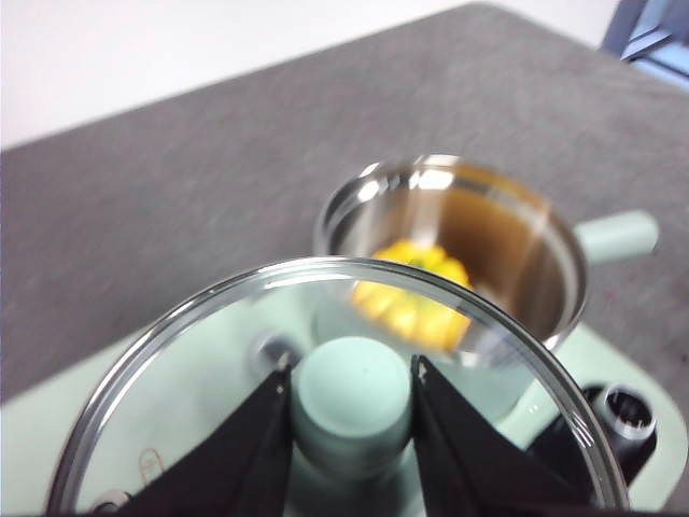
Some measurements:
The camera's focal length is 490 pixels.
Point (315, 457) and the pumpkin @ (415, 296) are 94 mm apart.
The vector from point (469, 275) to point (628, 80) has a length of 597 mm.
Looking through the camera, point (628, 80) is about 758 mm away.
The pumpkin @ (415, 296) has a depth from the camera of 192 mm.
The z-distance from the camera to point (446, 95) is 691 mm.
The camera sees point (315, 457) at a depth of 109 mm.
The z-distance from the camera to point (522, 141) is 625 mm.
Of point (469, 275) and point (236, 458), the one nearer the lens is point (236, 458).
